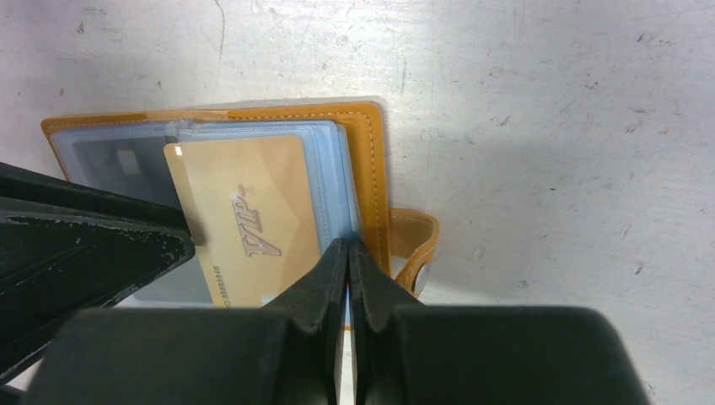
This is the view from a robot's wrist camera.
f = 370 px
Going to the gold credit card at (239, 176) and then back again, does the gripper move leftward first, in the camera's view?
A. no B. yes
Answer:
B
Splitting the photo down the middle, which half would be safe to throw away if the gold credit card at (239, 176) is needed, left or right?
A. left B. right
Answer:
B
